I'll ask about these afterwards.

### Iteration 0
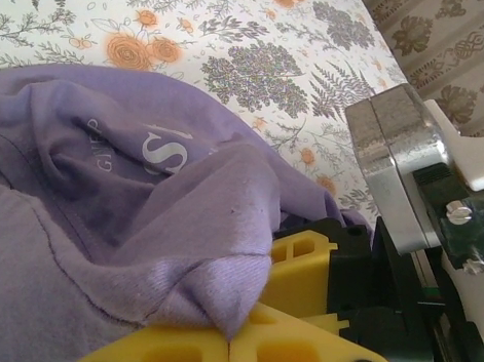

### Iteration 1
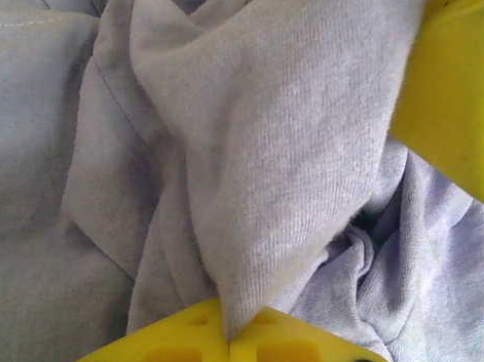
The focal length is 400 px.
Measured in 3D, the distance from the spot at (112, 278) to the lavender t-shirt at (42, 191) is 3.6 cm.
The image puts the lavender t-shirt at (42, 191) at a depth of 12.3 cm.
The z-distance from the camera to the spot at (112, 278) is 11.5 cm.
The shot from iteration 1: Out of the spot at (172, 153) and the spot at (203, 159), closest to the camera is the spot at (203, 159).
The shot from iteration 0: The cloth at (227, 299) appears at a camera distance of 7.6 cm.
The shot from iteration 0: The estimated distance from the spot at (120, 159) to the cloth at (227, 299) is 21.6 cm.
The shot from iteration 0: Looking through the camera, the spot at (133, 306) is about 8.3 cm away.
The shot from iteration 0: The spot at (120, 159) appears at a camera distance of 27.2 cm.
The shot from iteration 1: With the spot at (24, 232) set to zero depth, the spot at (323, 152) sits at -5.2 cm.
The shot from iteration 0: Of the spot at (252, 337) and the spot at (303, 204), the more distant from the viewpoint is the spot at (303, 204).
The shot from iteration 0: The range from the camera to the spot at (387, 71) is 63.2 cm.
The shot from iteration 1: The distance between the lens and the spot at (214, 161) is 7.7 cm.
